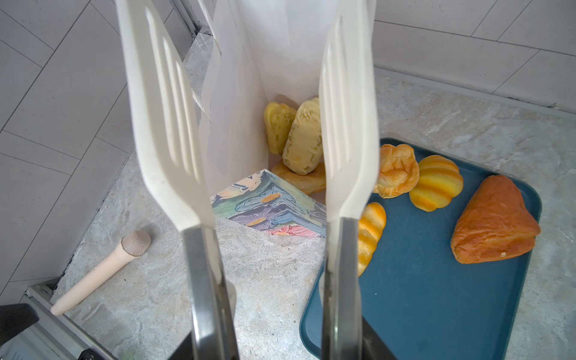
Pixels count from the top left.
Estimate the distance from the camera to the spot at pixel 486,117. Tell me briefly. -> Looks like 37.2 cm.
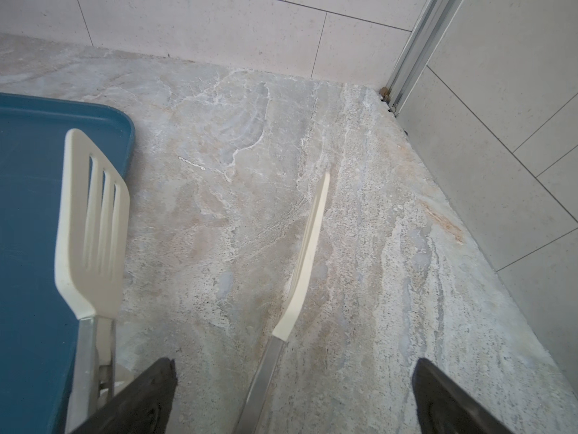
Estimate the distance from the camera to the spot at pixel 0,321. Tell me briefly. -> Looks like 12.3 cm.
